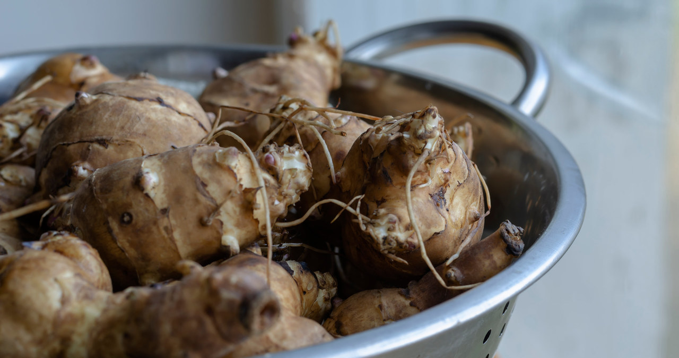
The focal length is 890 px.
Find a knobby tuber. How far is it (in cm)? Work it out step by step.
Pixel: (182, 206)
Edges: (79, 232), (309, 173)
Apparent size = sqrt((309 - 79)^2 + (232 - 173)^2) = 237 px
Real size: about 7.1 cm
Distance from the camera = focal length * real size / apparent size = 890 * 7.1 / 237 = 26.7 cm
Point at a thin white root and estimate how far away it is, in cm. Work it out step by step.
Pixel: (263, 197)
Edges: (235, 133), (270, 282)
Apparent size = sqrt((270 - 235)^2 + (282 - 133)^2) = 153 px
Real size: about 4.5 cm
Distance from the camera = focal length * real size / apparent size = 890 * 4.5 / 153 = 26.2 cm
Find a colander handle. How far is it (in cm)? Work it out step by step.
Pixel: (467, 34)
Edges: (351, 47), (548, 69)
Apparent size = sqrt((548 - 351)^2 + (69 - 47)^2) = 198 px
Real size: about 10.0 cm
Distance from the camera = focal length * real size / apparent size = 890 * 10.0 / 198 = 44.9 cm
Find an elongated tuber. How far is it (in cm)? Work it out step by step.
Pixel: (428, 285)
Edges: (329, 331), (521, 241)
Apparent size = sqrt((521 - 329)^2 + (331 - 241)^2) = 212 px
Real size: about 6.5 cm
Distance from the camera = focal length * real size / apparent size = 890 * 6.5 / 212 = 27.3 cm
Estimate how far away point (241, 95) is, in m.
0.38
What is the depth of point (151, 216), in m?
0.26
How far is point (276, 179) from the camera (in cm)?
26.7
